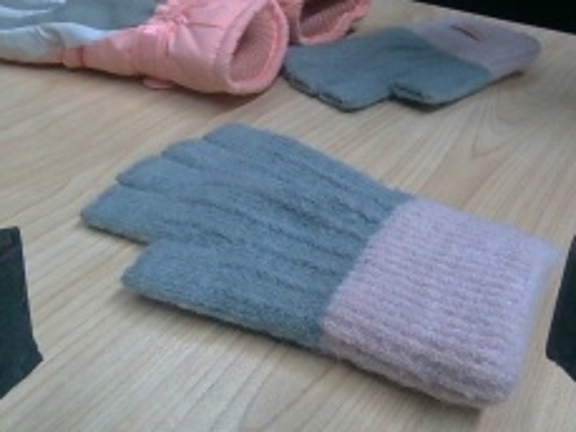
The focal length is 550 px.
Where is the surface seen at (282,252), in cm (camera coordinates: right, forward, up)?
(-0.2, 17.9, -1.2)

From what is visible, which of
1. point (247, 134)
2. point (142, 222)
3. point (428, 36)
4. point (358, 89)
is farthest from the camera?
point (428, 36)

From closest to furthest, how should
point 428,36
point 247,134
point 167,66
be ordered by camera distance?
point 247,134 → point 167,66 → point 428,36

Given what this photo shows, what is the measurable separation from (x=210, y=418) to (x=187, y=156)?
11.7 centimetres

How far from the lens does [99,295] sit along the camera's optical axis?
17.3 cm

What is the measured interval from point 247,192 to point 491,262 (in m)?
0.09

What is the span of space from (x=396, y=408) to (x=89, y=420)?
0.08m

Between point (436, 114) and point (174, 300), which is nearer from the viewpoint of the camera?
point (174, 300)

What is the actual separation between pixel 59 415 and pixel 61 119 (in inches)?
7.03

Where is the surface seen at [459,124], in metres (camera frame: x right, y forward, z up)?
(0.089, 0.297, 0.048)

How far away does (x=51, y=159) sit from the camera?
0.24 meters

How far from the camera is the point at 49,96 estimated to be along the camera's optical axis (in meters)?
0.29

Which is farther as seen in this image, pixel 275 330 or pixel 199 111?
pixel 199 111

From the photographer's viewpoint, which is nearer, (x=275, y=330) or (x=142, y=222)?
(x=275, y=330)

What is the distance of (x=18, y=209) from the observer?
8.13 inches

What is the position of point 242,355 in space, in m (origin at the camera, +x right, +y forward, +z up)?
(-0.014, 0.158, -0.041)

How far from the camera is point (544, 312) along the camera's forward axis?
186mm

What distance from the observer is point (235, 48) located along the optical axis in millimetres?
295

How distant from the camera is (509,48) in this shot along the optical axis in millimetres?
363

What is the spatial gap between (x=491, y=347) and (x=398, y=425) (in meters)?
0.03

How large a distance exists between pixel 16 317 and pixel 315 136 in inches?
8.07

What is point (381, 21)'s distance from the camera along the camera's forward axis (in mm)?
438

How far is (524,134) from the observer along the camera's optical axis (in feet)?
0.96
